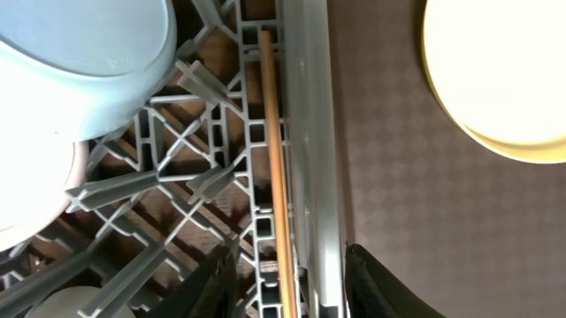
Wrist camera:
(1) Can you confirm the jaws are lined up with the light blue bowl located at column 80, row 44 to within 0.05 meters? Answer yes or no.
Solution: no
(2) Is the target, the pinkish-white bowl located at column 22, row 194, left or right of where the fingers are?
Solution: left
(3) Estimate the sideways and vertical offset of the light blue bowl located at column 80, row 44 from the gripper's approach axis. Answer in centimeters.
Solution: left: 8.0 centimeters and up: 6.4 centimeters
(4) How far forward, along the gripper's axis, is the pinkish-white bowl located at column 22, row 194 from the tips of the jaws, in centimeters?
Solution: 4.1 centimeters
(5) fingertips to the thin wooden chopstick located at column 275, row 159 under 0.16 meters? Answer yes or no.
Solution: yes
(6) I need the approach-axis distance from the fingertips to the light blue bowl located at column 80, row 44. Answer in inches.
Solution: 1.9 inches
